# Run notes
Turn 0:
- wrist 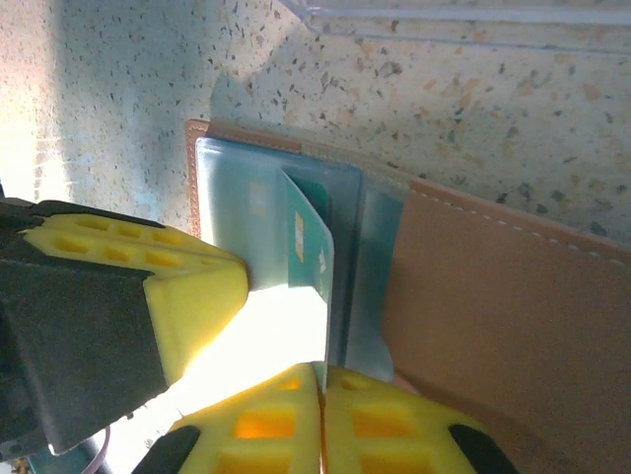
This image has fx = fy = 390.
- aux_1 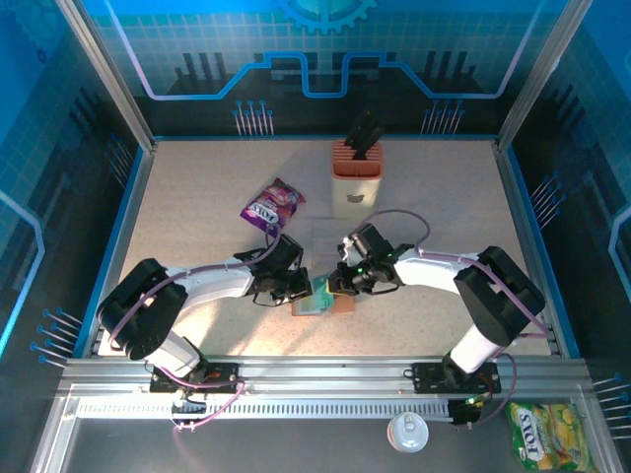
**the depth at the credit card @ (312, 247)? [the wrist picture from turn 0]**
I'd estimate 10.8 cm.

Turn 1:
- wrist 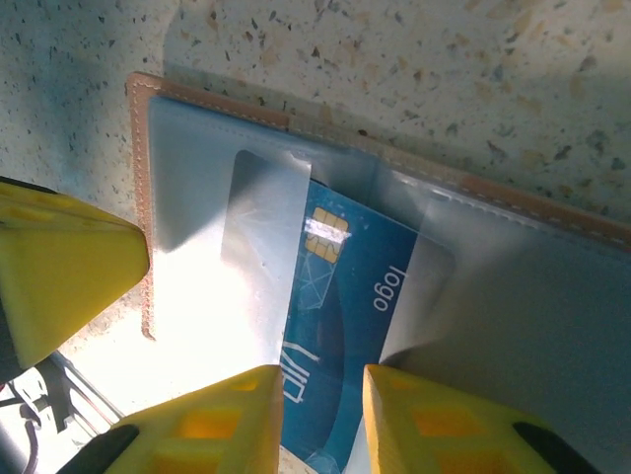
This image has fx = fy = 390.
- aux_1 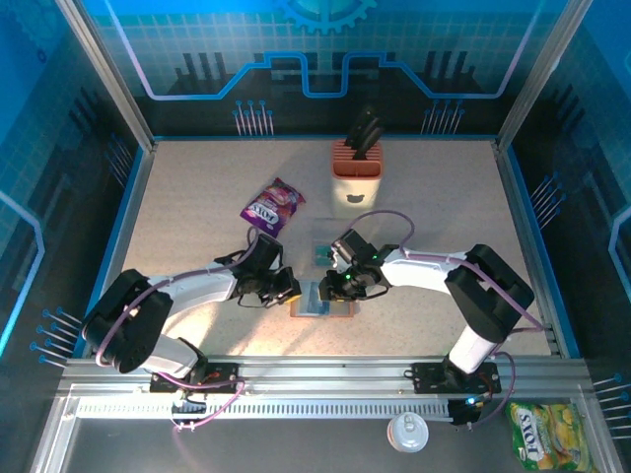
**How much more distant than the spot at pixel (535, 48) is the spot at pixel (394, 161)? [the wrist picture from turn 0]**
Around 2.7 cm, I think.

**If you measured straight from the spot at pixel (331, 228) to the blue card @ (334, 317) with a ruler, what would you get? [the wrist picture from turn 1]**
Straight line: 2.2 cm.

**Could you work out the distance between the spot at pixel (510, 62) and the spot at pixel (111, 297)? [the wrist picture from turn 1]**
The distance is about 10.9 cm.

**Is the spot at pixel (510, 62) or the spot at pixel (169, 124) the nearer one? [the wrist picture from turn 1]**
I'd say the spot at pixel (510, 62).

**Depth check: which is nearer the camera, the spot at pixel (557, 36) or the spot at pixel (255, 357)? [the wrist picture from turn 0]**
Closer: the spot at pixel (557, 36)

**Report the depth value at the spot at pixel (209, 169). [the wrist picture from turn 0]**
Roughly 14.7 cm.

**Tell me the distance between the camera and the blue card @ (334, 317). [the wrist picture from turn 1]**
Looks like 9.3 cm.

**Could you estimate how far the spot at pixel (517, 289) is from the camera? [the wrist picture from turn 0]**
About 7.8 cm from the camera.

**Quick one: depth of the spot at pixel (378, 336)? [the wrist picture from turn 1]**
Close to 8.9 cm.

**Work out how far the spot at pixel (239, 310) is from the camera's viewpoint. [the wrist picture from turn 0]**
13.1 cm, roughly.

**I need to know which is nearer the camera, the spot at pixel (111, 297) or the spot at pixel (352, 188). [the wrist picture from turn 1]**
The spot at pixel (352, 188) is closest.

